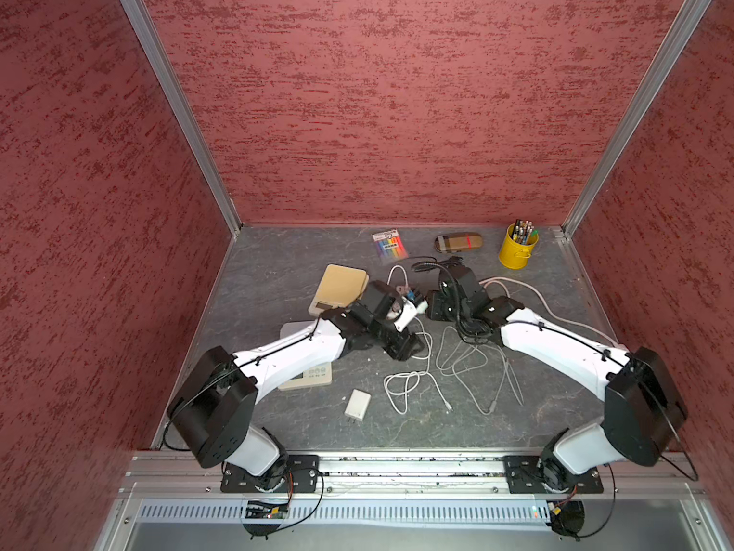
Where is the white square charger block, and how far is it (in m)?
(358, 402), 0.837 m
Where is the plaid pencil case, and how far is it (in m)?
(465, 241), 1.145 m
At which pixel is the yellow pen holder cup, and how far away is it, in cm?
(519, 241), 102.1 cm
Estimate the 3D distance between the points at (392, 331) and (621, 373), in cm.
40.5
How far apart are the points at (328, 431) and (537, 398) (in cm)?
51.3
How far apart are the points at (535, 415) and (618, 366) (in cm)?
44.9
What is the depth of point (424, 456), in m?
0.789
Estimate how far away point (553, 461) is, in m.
0.661
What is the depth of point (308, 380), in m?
0.873
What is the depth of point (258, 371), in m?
0.470
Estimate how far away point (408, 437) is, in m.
0.808
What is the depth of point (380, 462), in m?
0.784
